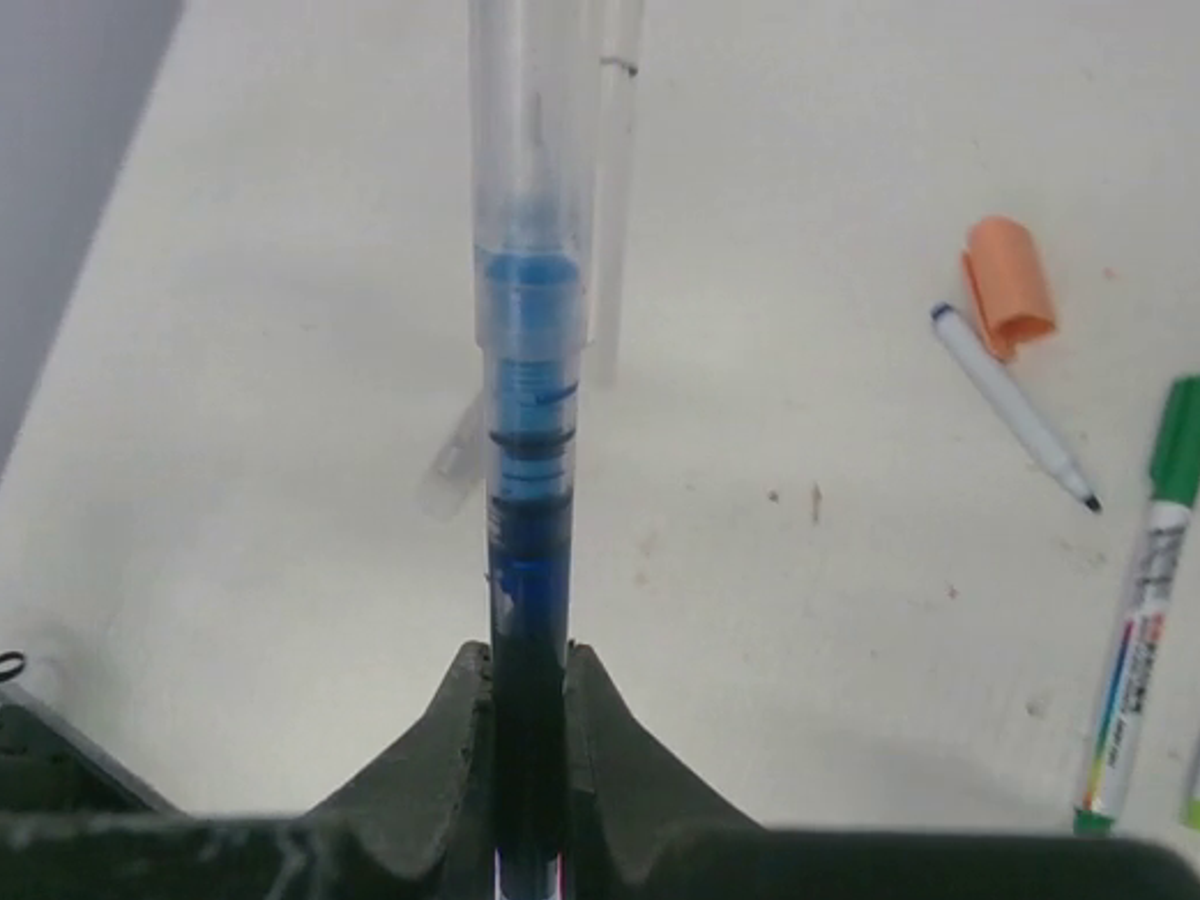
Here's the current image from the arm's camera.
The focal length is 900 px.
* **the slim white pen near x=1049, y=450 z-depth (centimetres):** 28.3
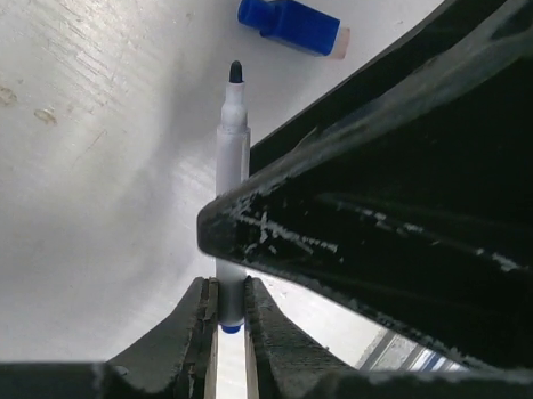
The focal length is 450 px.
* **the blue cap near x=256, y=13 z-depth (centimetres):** 14.2
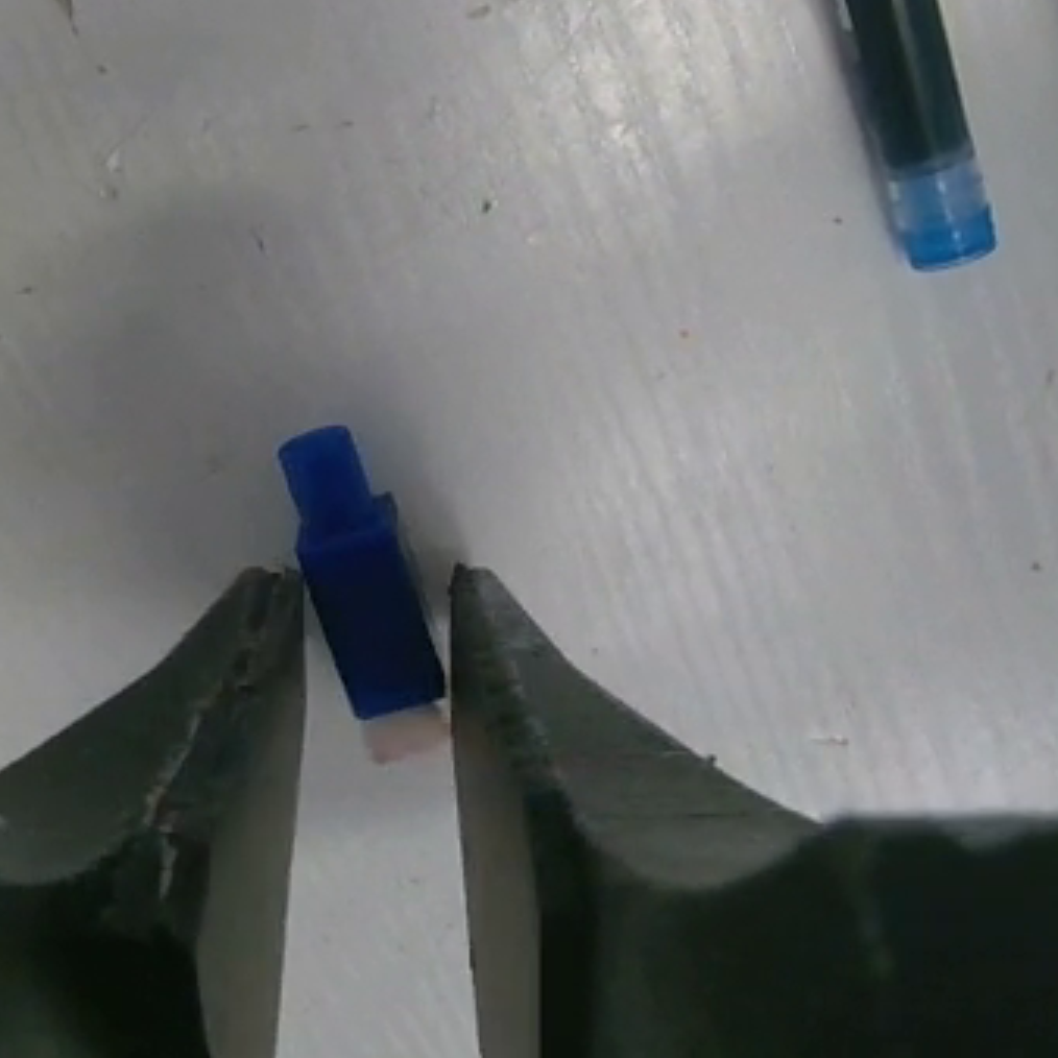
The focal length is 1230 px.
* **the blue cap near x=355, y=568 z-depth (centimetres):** 14.0
